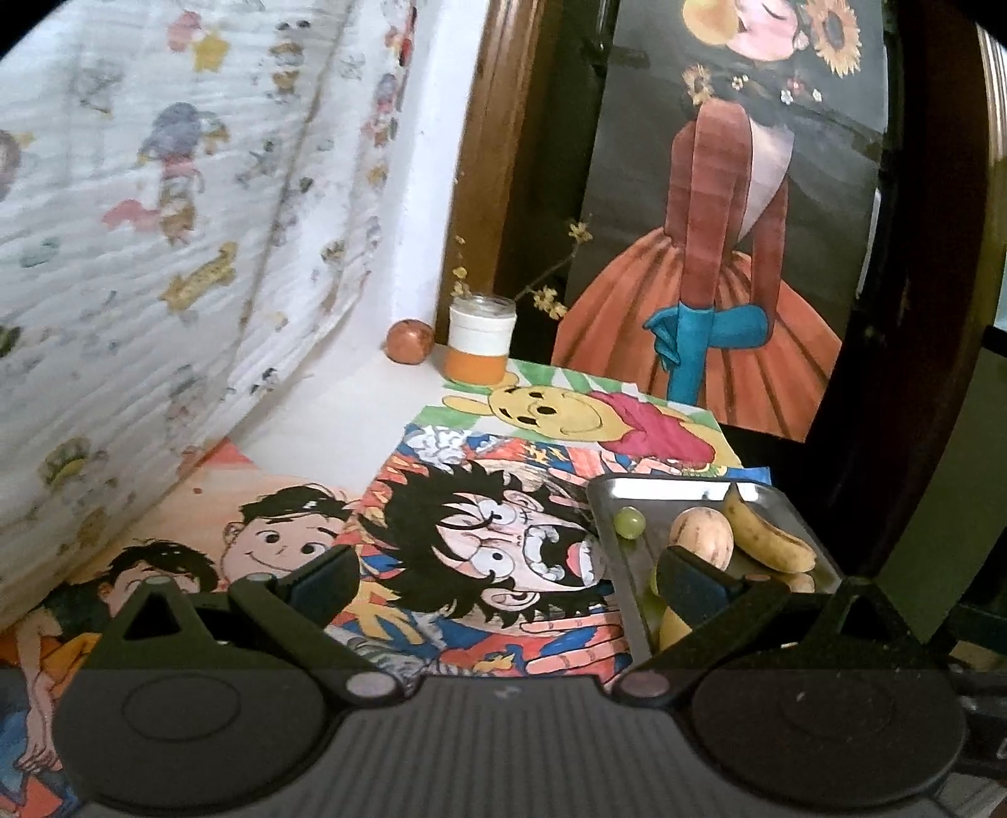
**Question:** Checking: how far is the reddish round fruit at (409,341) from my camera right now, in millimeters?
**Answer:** 610 mm

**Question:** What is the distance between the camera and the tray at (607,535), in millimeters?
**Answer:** 338 mm

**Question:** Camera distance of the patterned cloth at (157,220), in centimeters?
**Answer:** 18.4 cm

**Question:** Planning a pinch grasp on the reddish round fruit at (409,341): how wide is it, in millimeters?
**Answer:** 65 mm

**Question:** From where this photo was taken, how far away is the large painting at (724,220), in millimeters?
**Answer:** 744 mm

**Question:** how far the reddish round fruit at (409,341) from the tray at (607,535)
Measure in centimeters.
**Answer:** 39.6 cm

